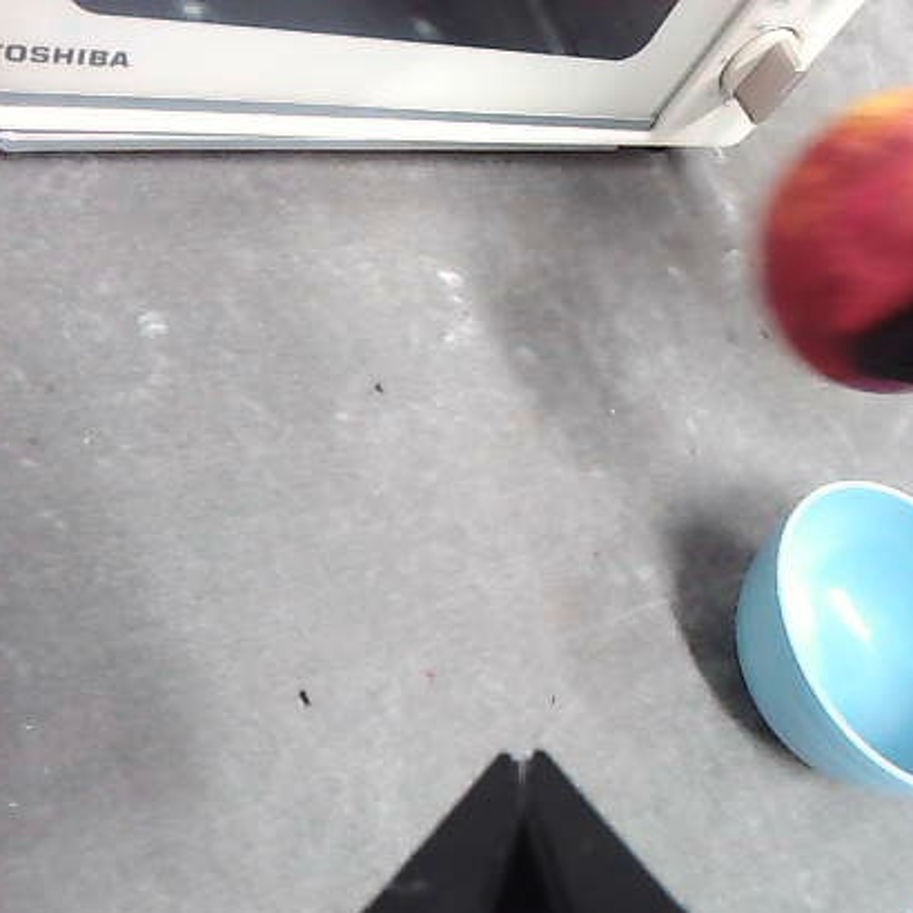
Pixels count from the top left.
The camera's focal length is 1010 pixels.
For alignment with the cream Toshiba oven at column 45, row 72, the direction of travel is left.
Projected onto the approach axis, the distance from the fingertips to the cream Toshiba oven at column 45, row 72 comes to 0.231 m.
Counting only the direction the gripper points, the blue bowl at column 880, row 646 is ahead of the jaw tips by 0.278 m.
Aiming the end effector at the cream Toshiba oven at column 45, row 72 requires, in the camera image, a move up.
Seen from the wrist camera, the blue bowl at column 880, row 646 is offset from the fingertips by 0.149 m right.
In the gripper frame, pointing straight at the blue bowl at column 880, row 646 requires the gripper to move down.
